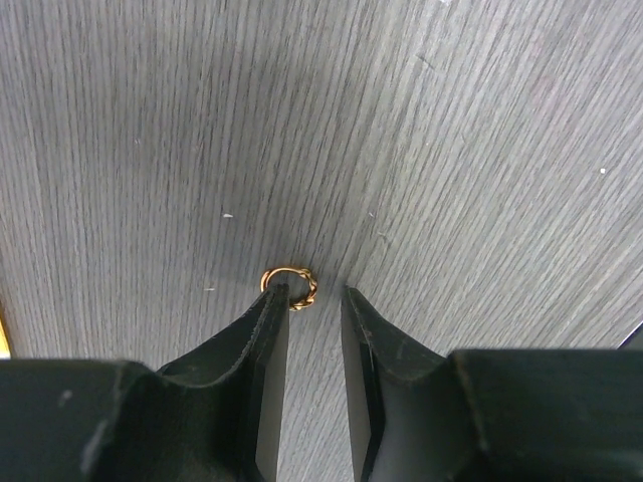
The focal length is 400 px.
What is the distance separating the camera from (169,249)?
0.145 metres

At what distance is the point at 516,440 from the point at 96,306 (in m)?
0.169

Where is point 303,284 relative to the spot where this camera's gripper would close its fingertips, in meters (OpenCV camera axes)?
(-0.004, -0.002, 0.003)

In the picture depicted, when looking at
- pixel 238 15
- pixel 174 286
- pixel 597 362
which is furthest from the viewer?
pixel 174 286

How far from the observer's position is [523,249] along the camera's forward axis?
0.143m

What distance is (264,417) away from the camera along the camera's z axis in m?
0.082

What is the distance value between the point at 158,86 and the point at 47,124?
3.8 centimetres

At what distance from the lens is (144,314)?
6.37 inches

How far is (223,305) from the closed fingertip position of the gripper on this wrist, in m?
0.038

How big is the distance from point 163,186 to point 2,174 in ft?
0.174

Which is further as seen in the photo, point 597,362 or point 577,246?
point 577,246

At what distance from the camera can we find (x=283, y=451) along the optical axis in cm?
21.5

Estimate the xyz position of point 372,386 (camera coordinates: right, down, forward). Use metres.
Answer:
(0.008, 0.023, 0.065)

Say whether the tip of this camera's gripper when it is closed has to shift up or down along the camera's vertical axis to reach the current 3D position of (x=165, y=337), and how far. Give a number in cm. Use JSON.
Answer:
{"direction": "down", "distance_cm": 2.3}

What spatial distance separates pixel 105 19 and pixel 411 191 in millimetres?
101

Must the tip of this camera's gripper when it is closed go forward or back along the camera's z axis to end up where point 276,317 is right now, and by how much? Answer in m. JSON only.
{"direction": "back", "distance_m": 0.043}

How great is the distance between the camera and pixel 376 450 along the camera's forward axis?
6.4 cm

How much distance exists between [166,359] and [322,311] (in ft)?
0.251

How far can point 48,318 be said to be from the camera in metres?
0.164

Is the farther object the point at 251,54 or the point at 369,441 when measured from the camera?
the point at 251,54

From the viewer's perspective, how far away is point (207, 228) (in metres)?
0.140

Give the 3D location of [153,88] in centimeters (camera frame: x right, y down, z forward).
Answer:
(-5.0, -4.5, 11.5)

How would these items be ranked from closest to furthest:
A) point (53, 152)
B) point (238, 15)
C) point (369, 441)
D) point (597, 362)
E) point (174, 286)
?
point (597, 362) → point (369, 441) → point (238, 15) → point (53, 152) → point (174, 286)

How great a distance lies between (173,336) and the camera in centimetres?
16.8

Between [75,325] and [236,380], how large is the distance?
0.140 metres

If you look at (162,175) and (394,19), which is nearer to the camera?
(394,19)

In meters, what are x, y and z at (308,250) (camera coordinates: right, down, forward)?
(-0.005, 0.003, 0.144)
